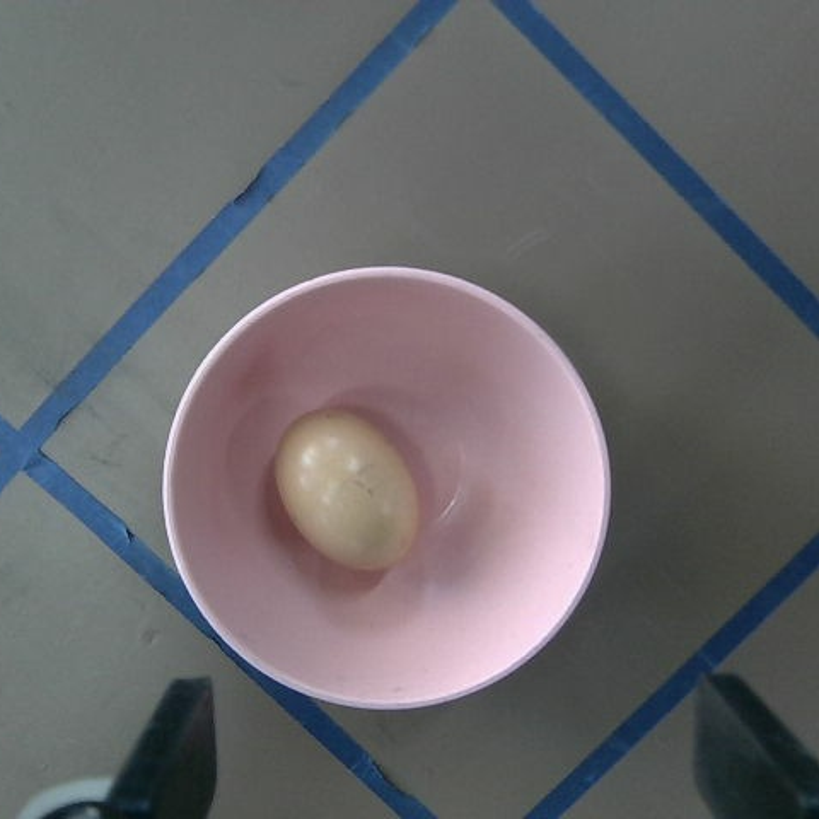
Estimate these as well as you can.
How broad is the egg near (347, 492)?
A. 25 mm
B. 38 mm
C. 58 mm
C
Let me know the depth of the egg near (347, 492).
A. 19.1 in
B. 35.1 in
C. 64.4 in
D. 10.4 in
D
